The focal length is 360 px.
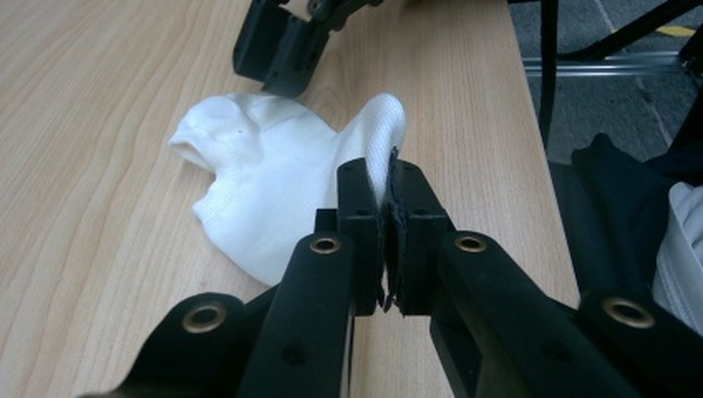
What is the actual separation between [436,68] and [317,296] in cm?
19.5

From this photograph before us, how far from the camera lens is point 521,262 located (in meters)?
0.151

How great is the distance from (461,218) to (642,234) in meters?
0.155

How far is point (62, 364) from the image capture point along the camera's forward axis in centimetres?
14.8

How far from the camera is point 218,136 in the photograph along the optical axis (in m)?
0.183

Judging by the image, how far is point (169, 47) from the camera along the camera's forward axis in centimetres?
26.5

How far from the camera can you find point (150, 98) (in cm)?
23.5

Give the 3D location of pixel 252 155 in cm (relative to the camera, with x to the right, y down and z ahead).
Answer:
(-5.0, -2.2, 18.4)

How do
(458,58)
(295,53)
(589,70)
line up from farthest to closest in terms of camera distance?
1. (589,70)
2. (458,58)
3. (295,53)

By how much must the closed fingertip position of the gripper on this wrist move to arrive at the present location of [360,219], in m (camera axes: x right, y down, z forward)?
(-0.008, -0.002, -0.028)

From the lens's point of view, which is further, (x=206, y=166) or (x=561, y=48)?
(x=561, y=48)

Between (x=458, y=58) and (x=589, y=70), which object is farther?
(x=589, y=70)

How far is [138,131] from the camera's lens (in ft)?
0.718

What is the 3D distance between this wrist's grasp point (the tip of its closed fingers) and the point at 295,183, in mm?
74

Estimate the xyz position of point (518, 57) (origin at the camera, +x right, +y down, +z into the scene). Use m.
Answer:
(0.103, -0.087, 0.219)

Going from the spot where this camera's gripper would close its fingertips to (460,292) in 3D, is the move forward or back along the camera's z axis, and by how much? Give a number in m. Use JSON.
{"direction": "back", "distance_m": 0.046}

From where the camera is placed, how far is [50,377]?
14.6cm

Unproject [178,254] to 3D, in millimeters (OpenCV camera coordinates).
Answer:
(-82, 27, 170)

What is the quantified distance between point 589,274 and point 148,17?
0.379 meters

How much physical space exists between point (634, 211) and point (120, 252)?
31.9 cm

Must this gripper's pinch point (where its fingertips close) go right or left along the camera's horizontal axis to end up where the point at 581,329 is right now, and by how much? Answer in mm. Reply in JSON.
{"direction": "right", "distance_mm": 28}

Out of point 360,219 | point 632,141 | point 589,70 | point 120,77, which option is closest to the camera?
point 360,219

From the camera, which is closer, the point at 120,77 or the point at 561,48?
the point at 120,77

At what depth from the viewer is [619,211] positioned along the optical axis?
0.808 feet

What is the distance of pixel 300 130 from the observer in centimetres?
19.4

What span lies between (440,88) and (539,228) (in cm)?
9.9

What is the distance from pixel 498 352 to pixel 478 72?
0.198 m
